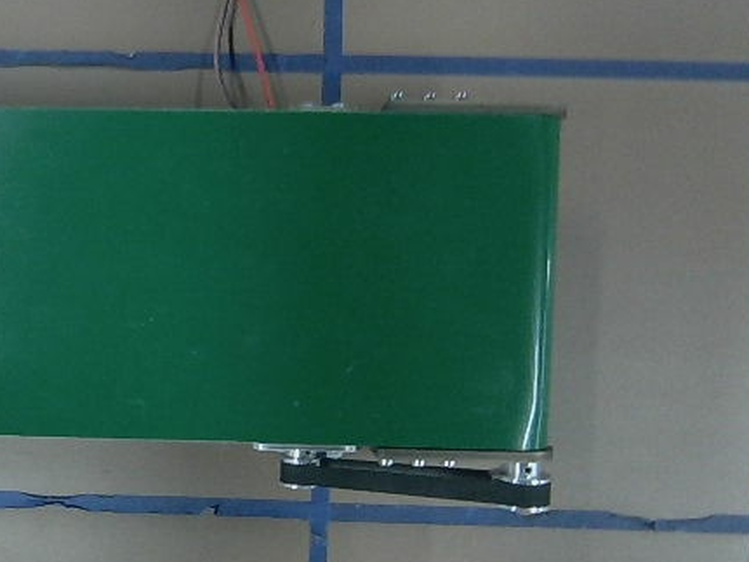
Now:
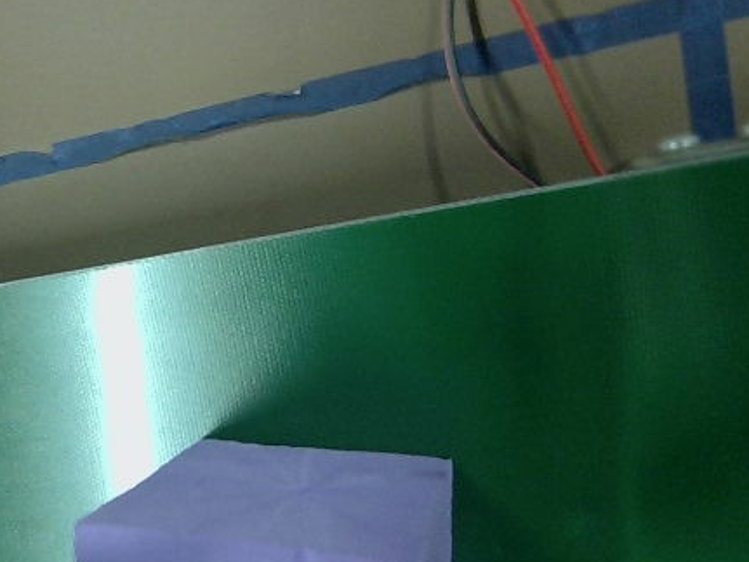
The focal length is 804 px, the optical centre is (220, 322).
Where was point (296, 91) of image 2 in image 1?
[130, 54]
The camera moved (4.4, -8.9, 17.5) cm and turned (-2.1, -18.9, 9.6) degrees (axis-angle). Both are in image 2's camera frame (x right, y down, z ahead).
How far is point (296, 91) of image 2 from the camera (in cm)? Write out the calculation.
Same point in image 1: (130, 54)
Lens distortion: small
Without the rotation = (130, 54) rotated by (2.1, 18.9, -9.6) degrees = (350, 15)
Disparity in y = 15 − 91 = -76 px
Pixels from centre = 15 − 322 = -307 px
Depth = (focal length × move down − pixels from centre × move ahead) ÷ disparity = (804 × (-8.9) − (-307) × 17.5) ÷ (-76) = (-7155.6 − (-5372.5)) ÷ (-76) = -1783.1 ÷ (-76) = 23.5 cm
